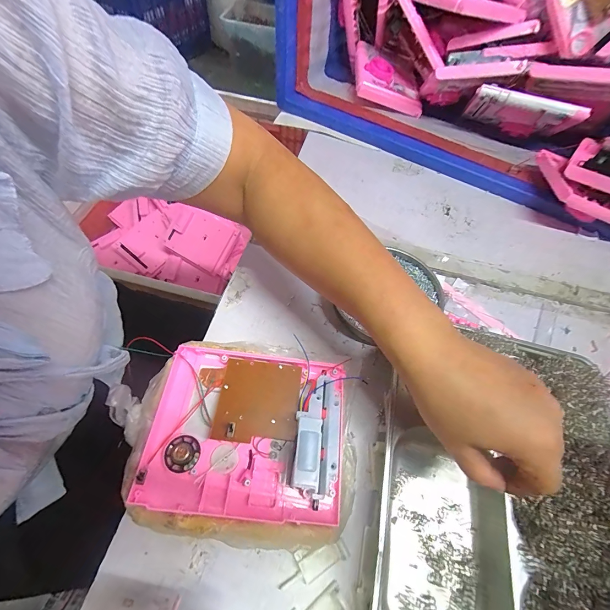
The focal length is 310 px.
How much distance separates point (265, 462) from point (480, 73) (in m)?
0.625

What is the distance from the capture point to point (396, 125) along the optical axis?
57.2cm

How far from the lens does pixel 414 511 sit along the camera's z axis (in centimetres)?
27.8

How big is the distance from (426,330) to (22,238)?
0.274 metres

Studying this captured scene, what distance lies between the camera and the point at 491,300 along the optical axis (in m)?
0.411

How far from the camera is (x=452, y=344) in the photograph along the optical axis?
0.211 meters

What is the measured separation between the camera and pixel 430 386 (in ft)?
0.678

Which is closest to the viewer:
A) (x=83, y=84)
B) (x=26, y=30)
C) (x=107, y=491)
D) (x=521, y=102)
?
(x=26, y=30)

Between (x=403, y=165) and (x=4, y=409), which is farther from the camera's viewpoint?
(x=403, y=165)

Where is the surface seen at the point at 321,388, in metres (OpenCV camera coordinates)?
(0.015, 0.075, 0.278)

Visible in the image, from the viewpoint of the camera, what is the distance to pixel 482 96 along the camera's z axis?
0.497 m

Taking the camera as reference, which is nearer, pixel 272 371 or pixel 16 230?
pixel 16 230

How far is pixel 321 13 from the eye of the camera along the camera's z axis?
54.8 cm

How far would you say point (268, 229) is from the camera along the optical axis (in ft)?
0.872

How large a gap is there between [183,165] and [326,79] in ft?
1.849

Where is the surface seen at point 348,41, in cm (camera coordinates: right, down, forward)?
(8.7, -53.3, 62.6)

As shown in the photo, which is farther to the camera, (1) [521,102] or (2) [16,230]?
(1) [521,102]

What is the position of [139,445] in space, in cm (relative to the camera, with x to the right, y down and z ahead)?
(-13.7, 11.7, 25.8)

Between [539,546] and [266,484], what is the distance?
8.73 inches

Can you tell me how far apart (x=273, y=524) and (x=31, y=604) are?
0.736 m

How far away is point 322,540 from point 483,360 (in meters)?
0.186

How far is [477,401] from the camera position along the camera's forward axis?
0.197 m

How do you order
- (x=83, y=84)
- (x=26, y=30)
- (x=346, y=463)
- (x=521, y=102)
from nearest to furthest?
(x=26, y=30) < (x=83, y=84) < (x=346, y=463) < (x=521, y=102)
